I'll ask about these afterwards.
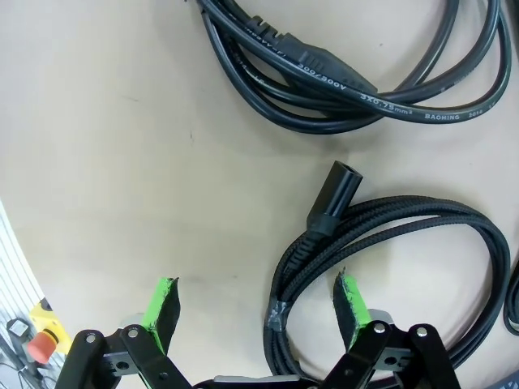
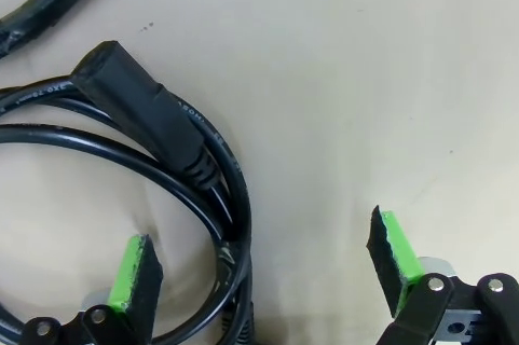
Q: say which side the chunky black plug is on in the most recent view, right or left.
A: left
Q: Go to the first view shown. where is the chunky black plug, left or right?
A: right
